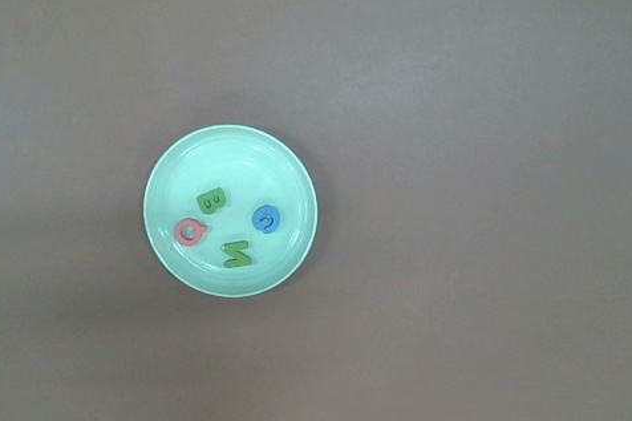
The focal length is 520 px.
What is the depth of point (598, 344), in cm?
63.8
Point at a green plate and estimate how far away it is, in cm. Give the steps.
Location: (230, 205)
Endpoints: (144, 211), (316, 211)
Span in pixels = 316 - 144 = 172 px
Actual span: about 19.7 cm
Distance = focal length * actual span / span in pixels = 520 * 19.7 / 172 = 59.6 cm
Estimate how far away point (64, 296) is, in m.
0.637
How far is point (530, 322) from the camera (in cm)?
63.3
